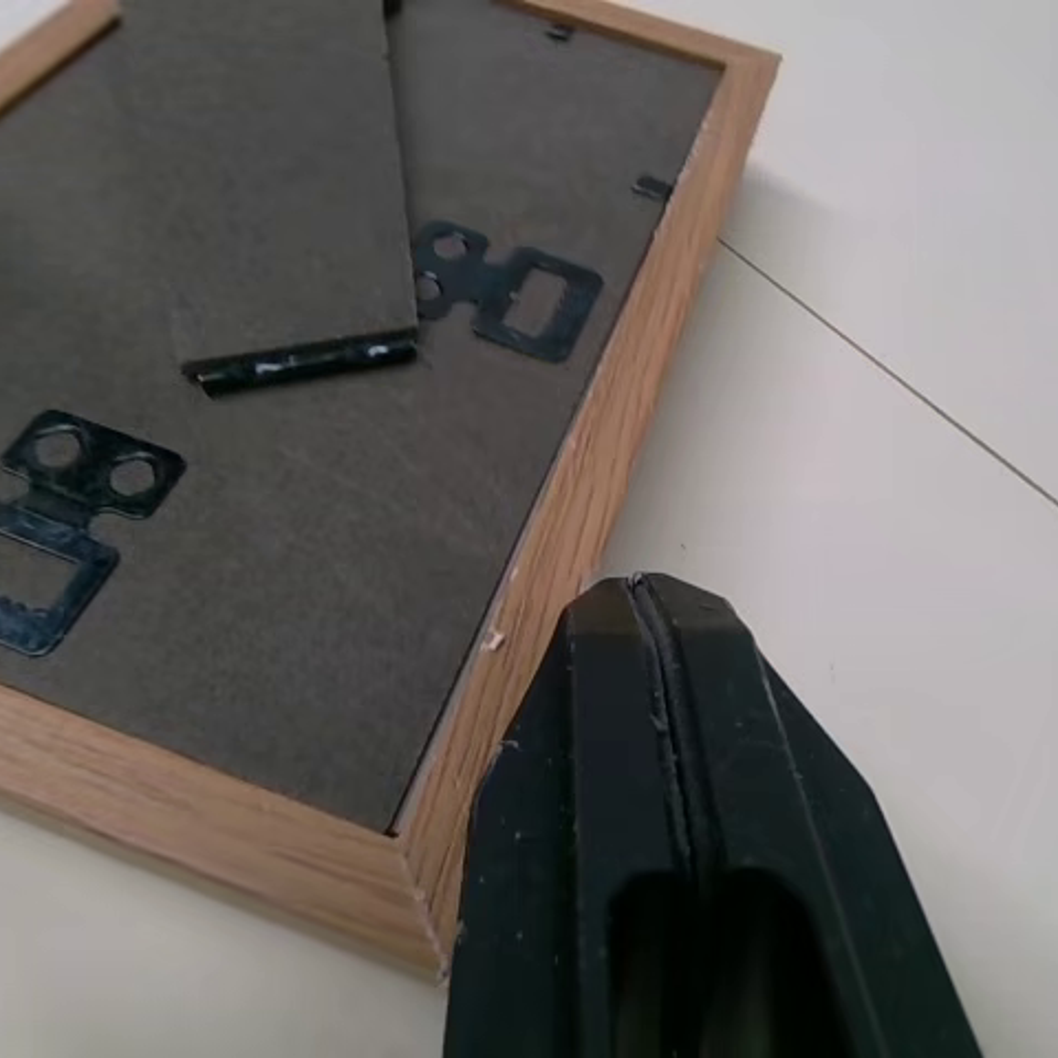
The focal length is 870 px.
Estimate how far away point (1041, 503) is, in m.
0.172
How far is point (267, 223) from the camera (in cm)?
13.8
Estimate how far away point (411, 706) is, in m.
0.101
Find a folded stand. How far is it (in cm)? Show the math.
Location: (274, 177)
Opposite edges: (146, 200), (402, 168)
Span in pixels = √((402 − 146)² + (200 − 168)²) = 258 px
Physical span ≈ 4.2 cm
Distance = focal length × physical span / span in pixels = 870 × 4.2 / 258 = 14.2 cm
